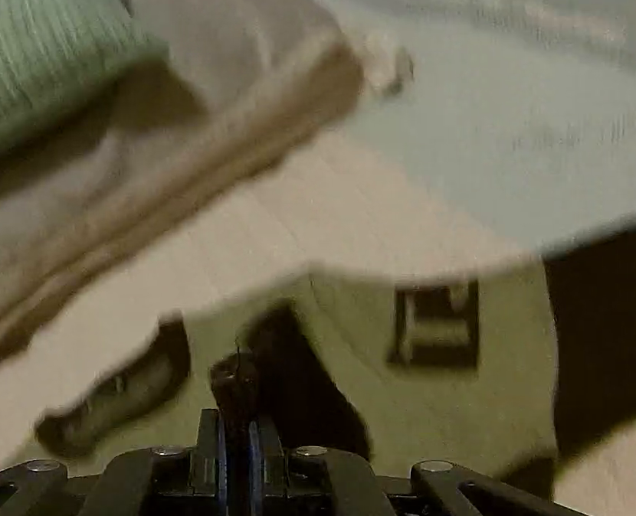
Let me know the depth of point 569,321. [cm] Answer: 19.1
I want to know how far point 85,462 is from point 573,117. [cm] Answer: 30.0
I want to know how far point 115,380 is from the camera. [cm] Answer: 27.3
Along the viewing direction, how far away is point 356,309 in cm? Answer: 24.0
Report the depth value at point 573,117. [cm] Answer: 26.9
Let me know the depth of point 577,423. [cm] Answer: 16.3
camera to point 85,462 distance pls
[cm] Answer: 23.6
